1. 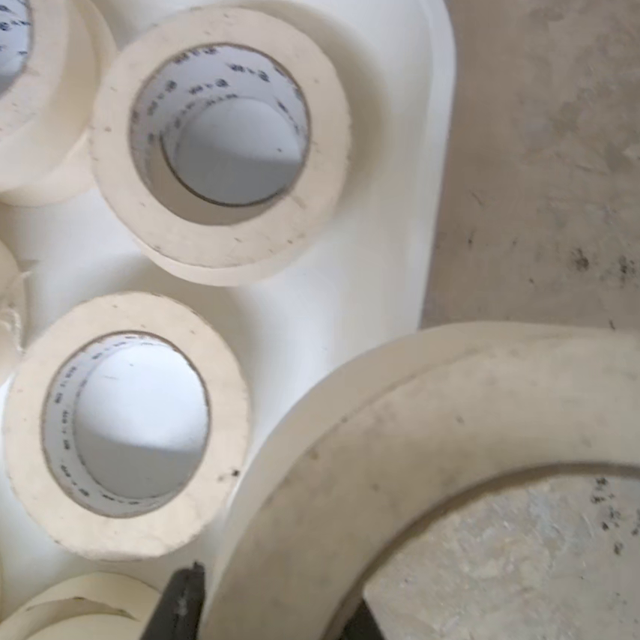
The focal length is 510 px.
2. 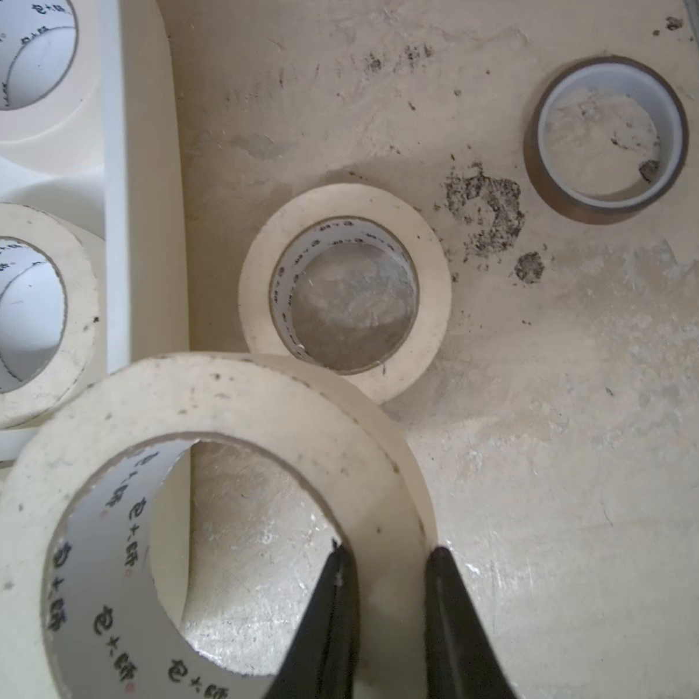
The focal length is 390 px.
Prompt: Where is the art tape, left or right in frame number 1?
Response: Left

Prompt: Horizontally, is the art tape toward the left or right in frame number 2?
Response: Right

